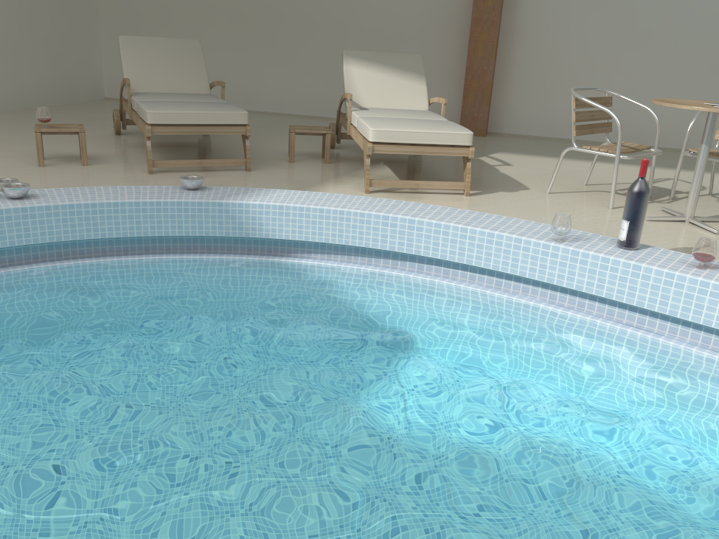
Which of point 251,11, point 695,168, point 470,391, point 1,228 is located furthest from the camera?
point 251,11

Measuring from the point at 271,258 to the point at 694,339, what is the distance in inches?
87.0

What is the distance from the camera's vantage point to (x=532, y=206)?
4.27 metres

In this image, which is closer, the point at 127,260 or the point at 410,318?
the point at 410,318

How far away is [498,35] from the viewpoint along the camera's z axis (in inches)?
274

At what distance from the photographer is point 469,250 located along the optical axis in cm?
345

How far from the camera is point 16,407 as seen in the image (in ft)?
7.20

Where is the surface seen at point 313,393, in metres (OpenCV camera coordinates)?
(-0.17, 0.45, 2.40)

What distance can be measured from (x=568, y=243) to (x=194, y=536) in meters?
2.27

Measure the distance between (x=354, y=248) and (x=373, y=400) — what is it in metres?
1.52

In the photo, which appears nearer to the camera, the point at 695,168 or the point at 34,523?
the point at 34,523

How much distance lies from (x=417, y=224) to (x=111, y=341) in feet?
5.44

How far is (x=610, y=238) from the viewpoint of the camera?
3362 millimetres

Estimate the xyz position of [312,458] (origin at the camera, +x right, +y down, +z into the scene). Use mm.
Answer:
(-146, 588, 2028)

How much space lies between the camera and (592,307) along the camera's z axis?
129 inches

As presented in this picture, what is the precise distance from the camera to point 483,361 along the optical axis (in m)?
2.72

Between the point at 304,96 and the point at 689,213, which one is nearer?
the point at 689,213

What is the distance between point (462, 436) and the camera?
2.19 m

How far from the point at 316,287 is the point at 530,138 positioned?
15.7 feet

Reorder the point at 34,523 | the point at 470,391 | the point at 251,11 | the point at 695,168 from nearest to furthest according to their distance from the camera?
the point at 34,523 < the point at 470,391 < the point at 695,168 < the point at 251,11

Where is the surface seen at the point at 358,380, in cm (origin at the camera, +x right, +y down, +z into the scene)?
(-1, 42, 251)

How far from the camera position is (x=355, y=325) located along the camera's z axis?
298 cm

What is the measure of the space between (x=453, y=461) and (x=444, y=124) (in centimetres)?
292
